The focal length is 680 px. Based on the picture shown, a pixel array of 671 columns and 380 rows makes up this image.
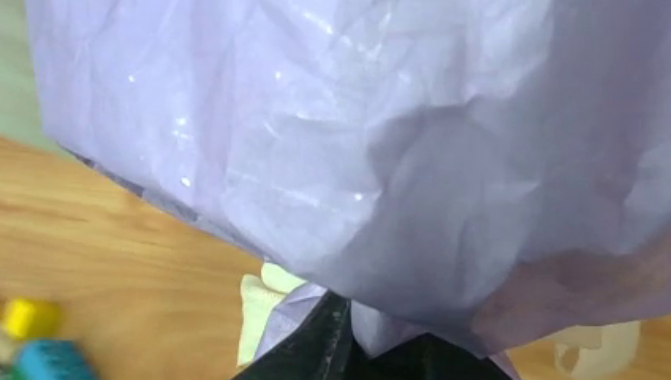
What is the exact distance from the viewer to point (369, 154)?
0.262 feet

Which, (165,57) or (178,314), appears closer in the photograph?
(165,57)

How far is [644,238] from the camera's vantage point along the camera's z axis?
3.17 inches

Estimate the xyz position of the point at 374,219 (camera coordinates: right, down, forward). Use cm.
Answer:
(0.5, 0.4, 8.2)

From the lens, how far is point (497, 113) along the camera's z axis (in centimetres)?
7.5

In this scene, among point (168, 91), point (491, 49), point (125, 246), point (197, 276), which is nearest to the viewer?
point (491, 49)

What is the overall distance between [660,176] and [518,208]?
0.059ft

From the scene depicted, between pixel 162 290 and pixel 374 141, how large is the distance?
1.411 ft

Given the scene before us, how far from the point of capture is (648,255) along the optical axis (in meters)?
0.084

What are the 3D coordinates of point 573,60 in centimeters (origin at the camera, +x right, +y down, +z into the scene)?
(2.6, -1.4, 7.2)

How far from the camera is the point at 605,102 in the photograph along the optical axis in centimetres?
7.5

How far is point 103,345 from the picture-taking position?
50.4cm

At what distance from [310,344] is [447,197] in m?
0.036

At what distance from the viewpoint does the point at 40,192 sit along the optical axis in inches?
23.72

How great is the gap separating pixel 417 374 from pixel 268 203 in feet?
0.100

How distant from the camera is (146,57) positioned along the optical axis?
10.0 cm

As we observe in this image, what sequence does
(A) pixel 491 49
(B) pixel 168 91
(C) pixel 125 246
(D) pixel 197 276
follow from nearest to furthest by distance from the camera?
(A) pixel 491 49
(B) pixel 168 91
(D) pixel 197 276
(C) pixel 125 246

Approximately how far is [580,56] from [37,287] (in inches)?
22.37

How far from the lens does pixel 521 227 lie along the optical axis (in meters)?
0.079

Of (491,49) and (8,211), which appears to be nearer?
(491,49)

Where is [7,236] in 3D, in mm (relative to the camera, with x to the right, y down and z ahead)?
(-276, 41, 613)

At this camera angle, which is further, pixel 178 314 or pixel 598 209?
pixel 178 314
